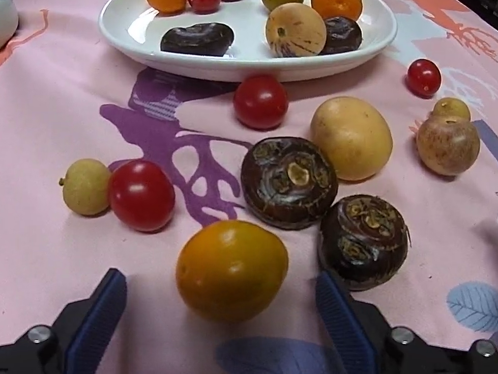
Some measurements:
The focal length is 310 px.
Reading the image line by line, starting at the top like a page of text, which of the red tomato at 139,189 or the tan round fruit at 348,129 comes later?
the red tomato
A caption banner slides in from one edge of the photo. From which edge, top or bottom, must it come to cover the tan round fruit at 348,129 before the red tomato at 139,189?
top
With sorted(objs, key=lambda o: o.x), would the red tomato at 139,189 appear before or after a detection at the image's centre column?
before
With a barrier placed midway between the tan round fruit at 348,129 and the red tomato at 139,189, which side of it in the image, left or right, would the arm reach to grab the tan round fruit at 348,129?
right
